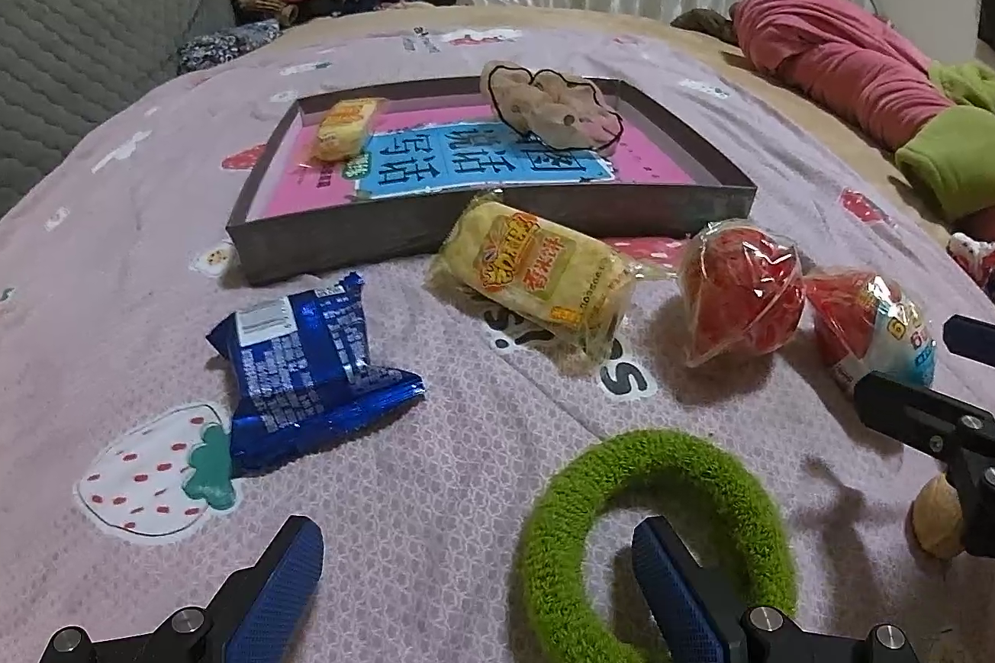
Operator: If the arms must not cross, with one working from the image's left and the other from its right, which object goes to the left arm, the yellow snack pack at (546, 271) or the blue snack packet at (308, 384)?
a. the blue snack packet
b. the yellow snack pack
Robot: a. the blue snack packet
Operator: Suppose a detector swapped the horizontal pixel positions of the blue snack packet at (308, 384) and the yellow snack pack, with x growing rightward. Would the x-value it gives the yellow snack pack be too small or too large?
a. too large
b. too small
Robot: b. too small
